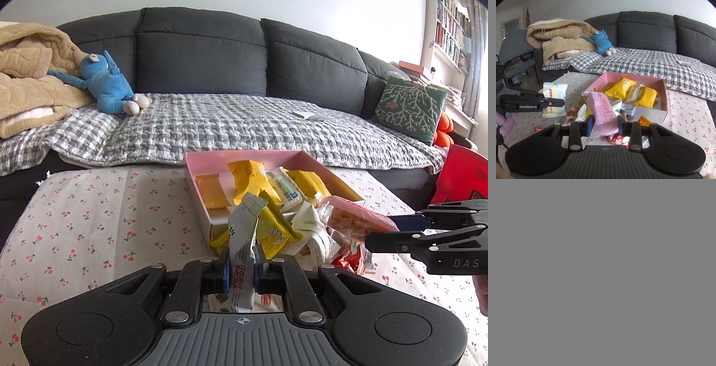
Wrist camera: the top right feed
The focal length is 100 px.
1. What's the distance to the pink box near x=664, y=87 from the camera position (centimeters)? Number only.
31.0
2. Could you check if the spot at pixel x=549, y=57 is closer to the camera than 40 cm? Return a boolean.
false
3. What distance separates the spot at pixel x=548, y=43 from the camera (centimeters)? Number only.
75.2
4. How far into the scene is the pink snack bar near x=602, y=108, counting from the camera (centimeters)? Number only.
14.3
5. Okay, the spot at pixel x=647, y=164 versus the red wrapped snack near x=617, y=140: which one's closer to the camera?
spot at pixel x=647, y=164
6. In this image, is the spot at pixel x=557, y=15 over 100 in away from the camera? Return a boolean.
false
